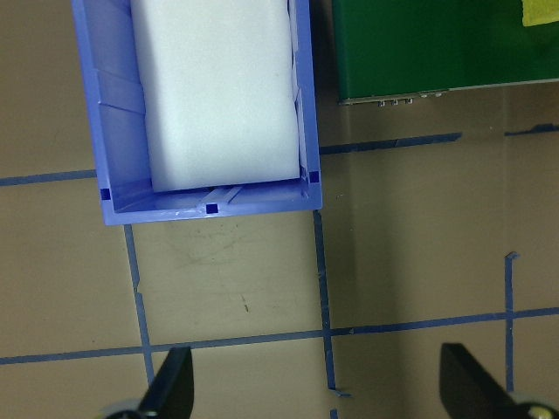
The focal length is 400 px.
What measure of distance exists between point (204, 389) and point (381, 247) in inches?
13.62

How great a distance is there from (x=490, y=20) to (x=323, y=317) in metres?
0.433

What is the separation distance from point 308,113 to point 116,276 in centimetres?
38.1

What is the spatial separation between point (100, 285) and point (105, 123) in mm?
284

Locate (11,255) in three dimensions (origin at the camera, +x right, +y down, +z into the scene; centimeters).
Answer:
(-39.9, 6.7, 59.3)

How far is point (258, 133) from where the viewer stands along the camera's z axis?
1.664 feet

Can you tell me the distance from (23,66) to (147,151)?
22.4cm

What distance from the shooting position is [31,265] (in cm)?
59.5

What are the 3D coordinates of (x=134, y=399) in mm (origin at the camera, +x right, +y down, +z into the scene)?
(-230, 294, 626)

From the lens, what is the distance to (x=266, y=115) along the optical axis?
19.80 inches

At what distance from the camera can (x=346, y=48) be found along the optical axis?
0.454 metres

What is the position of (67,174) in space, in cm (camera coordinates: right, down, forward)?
(-30.5, -5.1, 57.2)

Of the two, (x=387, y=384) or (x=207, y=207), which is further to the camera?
(x=387, y=384)

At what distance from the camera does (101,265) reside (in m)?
0.593

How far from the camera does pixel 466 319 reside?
0.594m

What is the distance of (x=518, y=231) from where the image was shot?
57.2 cm

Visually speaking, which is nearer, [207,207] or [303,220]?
[207,207]

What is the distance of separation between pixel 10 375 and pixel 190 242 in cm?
36.1

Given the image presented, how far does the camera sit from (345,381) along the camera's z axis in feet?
2.016

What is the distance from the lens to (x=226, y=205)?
1.375 feet
